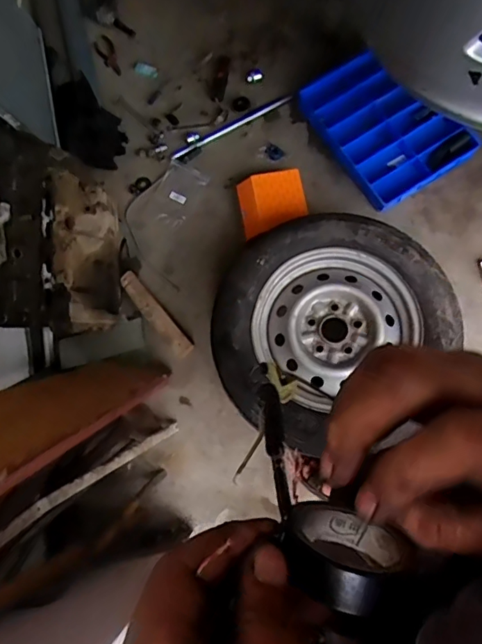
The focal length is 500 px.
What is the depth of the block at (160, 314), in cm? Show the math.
Edge pixels: (122, 275), (188, 354)
Real span ≈ 28.2 cm
Span in the image = √((188 - 122)² + (354 - 275)²) = 103 px
Distance = focal length · real span / span in the image = 500 · 28.2 / 103 = 136.9 cm
